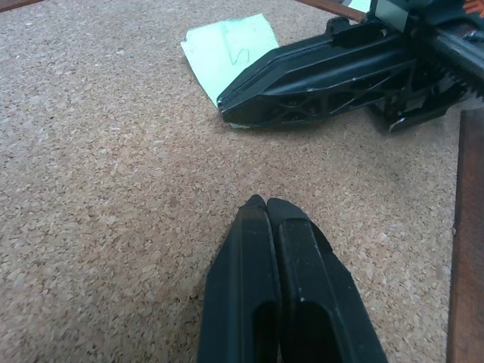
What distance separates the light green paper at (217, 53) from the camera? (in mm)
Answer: 155
